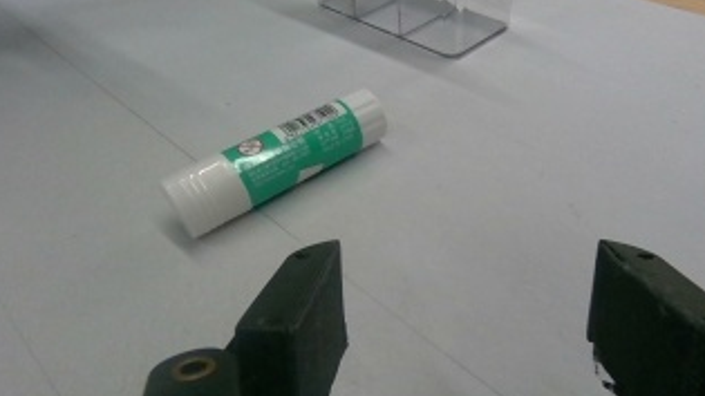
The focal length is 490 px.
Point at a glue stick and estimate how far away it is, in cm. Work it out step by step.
Pixel: (242, 177)
Opposite edges: (176, 209), (380, 107)
Span in pixels = sqrt((380 - 176)^2 + (209 - 107)^2) = 228 px
True span: about 9.5 cm
Depth = focal length * true span / span in pixels = 490 * 9.5 / 228 = 20.4 cm
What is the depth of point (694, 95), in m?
0.255
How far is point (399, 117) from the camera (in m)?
0.247
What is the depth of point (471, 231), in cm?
19.5
